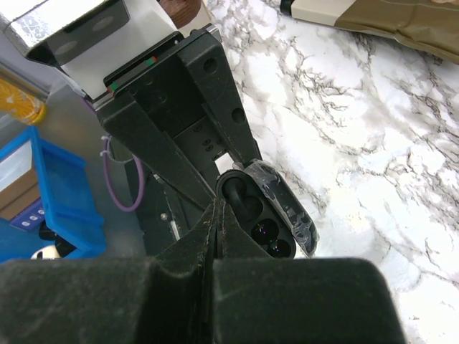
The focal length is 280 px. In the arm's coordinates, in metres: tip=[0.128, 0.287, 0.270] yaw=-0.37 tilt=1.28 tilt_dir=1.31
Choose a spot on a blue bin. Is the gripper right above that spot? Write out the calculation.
Blue bin: pixel (72, 216)
Spot straight below the gripper: (290, 257)
Offset right in the image ≈ -0.313 m
Offset up in the image ≈ 0.064 m
Image right, in the arm's axes = (cos(yaw), sin(yaw)) = (cos(-0.37), sin(-0.37)) = (0.932, -0.362)
Image up, in the arm's axes = (-sin(yaw), cos(yaw)) = (0.362, 0.932)
Move = offset right * image right + offset up * image up = -0.313 * (0.932, -0.362) + 0.064 * (0.362, 0.932) = (-0.269, 0.173) m
Goal = tip + move = (0.128, 0.287) + (-0.269, 0.173) = (-0.141, 0.460) m
Distance to move = sqrt((-0.269)^2 + 0.173^2) = 0.320 m
Lined up (within 0.02 m)? 0.320 >= 0.02, so no
